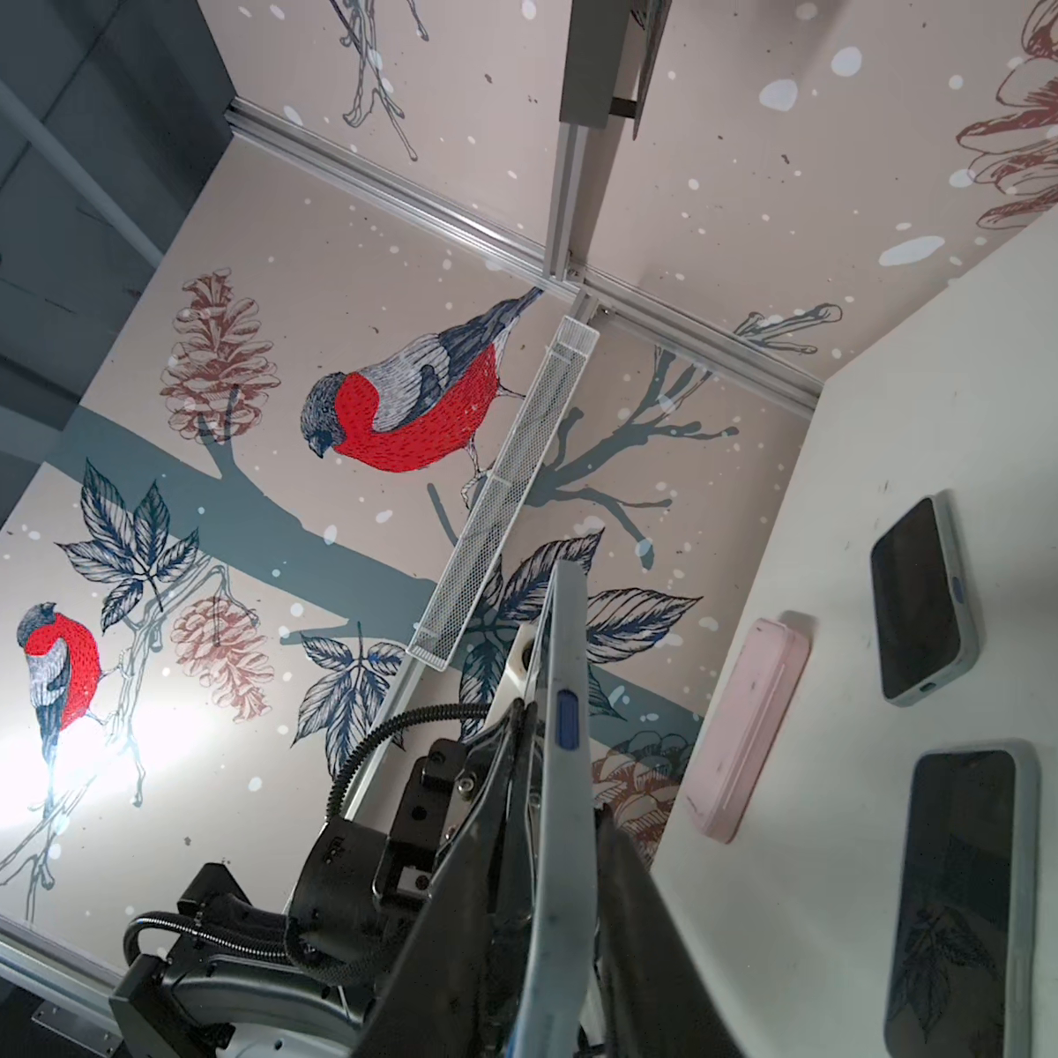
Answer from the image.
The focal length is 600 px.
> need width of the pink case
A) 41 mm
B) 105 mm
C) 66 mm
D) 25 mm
C) 66 mm
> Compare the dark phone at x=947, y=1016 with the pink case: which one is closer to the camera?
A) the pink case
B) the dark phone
B) the dark phone
